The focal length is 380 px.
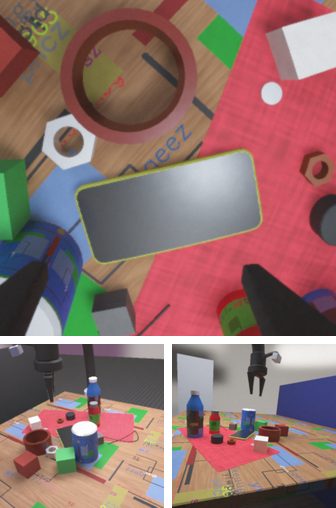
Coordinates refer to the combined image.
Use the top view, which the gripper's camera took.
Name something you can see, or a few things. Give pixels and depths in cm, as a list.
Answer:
- coin (271, 93): 30.0 cm
- can (56, 294): 23.2 cm
- phone (170, 206): 30.9 cm
- nut (61, 153): 28.7 cm

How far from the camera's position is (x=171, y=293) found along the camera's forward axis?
336 millimetres

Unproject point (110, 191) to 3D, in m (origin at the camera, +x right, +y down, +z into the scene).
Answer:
(-0.046, 0.019, 0.303)

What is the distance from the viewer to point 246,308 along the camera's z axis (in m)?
0.308

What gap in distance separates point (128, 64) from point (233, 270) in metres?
0.202

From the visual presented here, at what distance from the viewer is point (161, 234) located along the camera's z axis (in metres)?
0.314

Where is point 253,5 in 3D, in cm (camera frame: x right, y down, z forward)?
(7.1, -13.2, 28.5)

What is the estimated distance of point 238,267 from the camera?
33.5 centimetres

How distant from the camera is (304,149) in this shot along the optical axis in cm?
31.4

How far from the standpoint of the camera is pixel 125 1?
27.8 cm

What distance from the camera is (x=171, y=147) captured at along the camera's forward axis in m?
0.307

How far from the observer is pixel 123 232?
31.1cm
